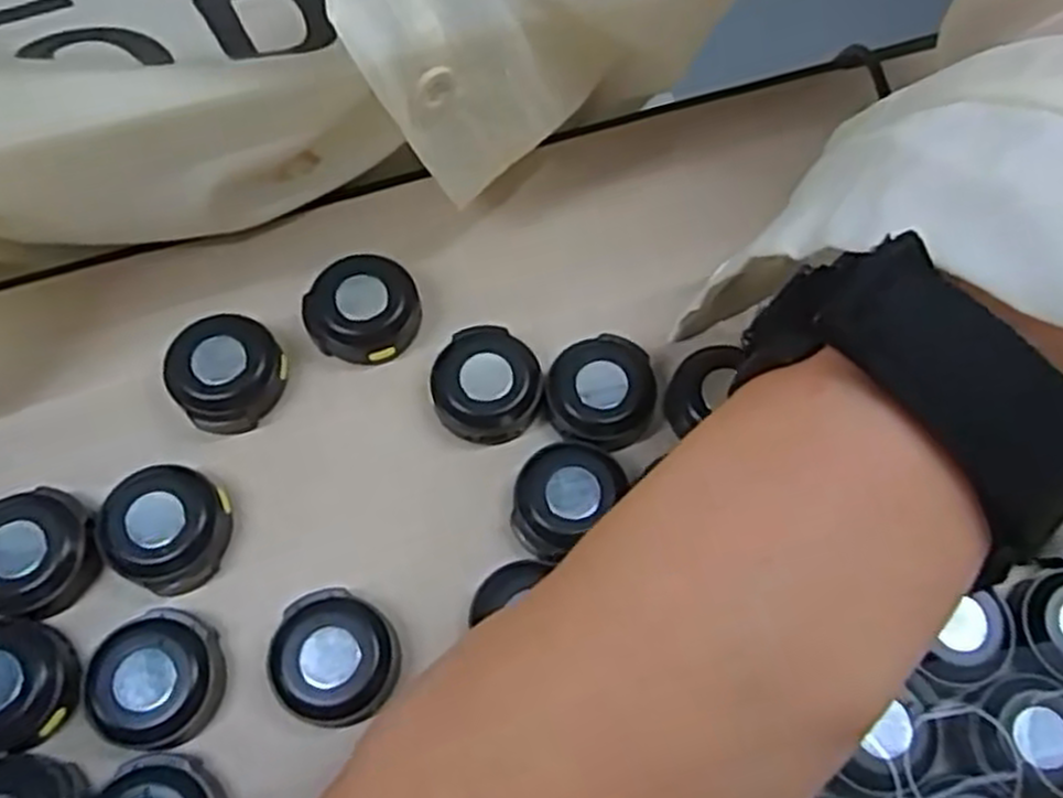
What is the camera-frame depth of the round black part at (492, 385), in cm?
23.4
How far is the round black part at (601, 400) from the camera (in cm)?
23.5
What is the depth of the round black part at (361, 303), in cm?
24.0
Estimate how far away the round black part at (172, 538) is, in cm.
21.6
